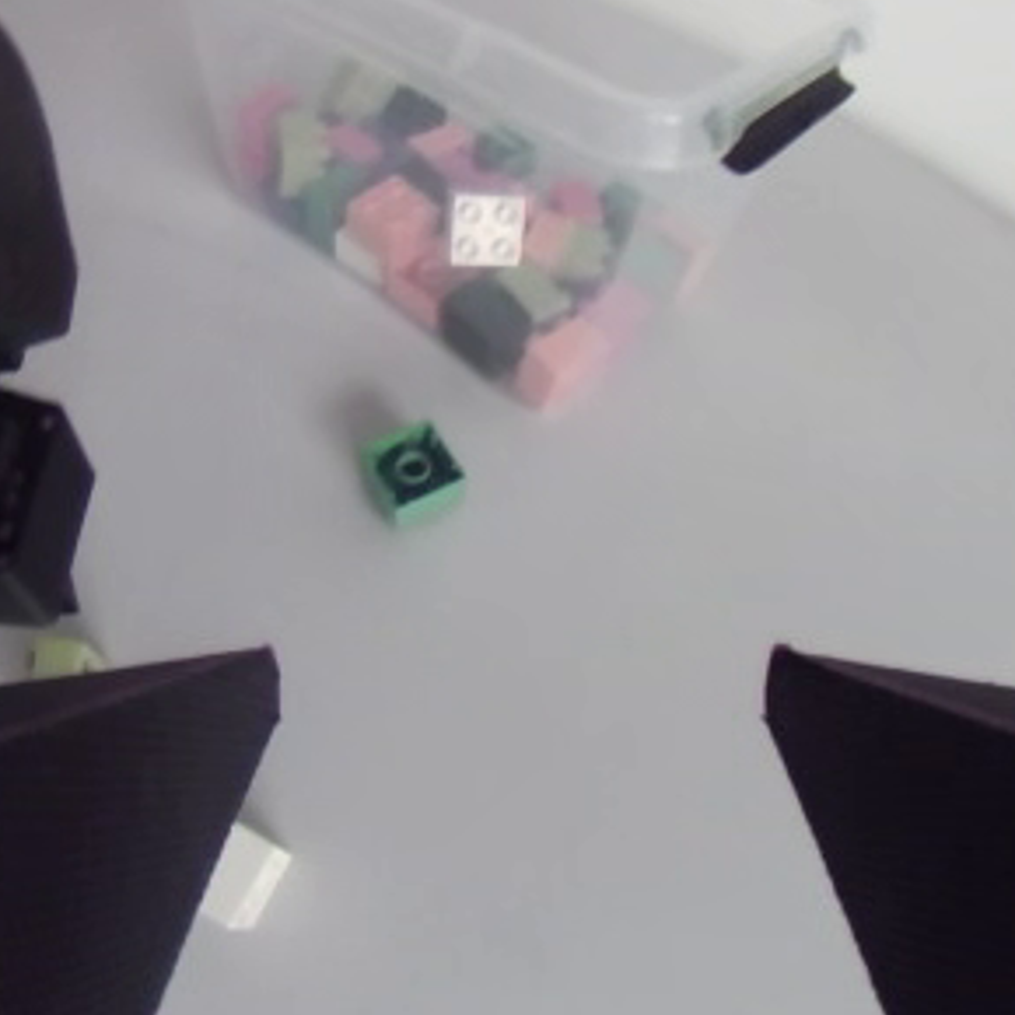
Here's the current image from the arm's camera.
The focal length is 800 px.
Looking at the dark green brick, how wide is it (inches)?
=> Roughly 1.4 in.
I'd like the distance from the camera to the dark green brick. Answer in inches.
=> Depth: 12.3 in.
